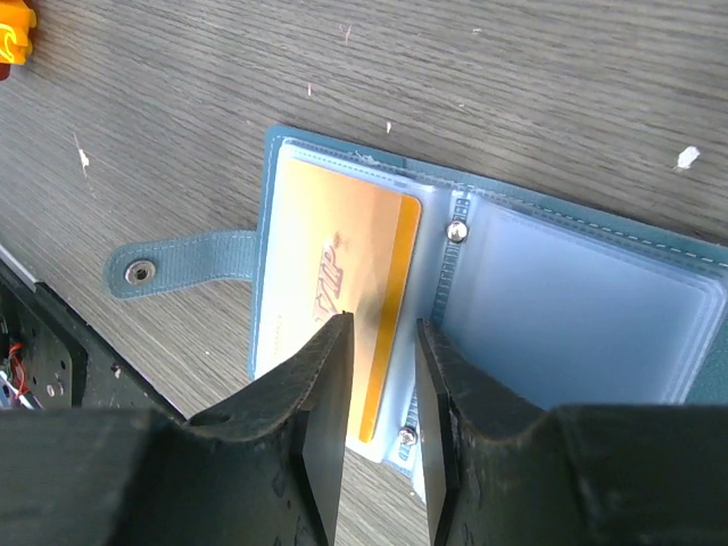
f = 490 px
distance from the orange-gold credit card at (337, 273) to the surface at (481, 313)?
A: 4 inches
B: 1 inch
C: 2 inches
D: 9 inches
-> C: 2 inches
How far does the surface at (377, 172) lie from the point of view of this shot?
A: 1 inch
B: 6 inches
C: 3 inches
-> B: 6 inches
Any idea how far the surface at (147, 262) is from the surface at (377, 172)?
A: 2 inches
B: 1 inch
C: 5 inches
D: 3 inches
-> D: 3 inches
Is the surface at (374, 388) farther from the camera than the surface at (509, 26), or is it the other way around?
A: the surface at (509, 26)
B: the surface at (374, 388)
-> B: the surface at (374, 388)
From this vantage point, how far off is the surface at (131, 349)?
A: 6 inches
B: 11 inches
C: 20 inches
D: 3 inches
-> B: 11 inches
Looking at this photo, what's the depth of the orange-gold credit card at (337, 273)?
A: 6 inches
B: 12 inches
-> A: 6 inches
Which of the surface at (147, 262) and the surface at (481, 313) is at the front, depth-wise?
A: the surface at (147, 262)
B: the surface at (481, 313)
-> B: the surface at (481, 313)
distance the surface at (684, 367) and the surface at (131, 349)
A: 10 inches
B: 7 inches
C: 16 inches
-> A: 10 inches
